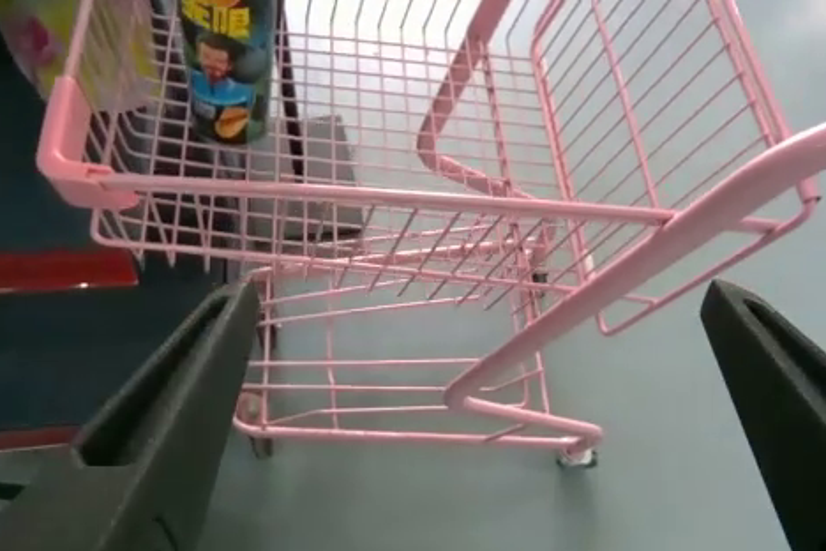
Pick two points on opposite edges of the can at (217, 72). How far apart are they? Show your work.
Real span ≈ 6.0 cm
Edges: (187, 72), (270, 72)
Span in the image = 270 − 187 = 83 px
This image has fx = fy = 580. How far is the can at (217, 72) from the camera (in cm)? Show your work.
Depth = focal length × real span / span in the image = 580 × 6.0 / 83 = 41.9 cm
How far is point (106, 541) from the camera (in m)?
0.064
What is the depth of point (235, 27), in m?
0.396
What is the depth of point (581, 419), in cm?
109.0
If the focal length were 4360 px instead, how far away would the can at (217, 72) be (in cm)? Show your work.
Depth = focal length × real span / span in the image = 4360 × 6.0 / 83 = 315.2 cm
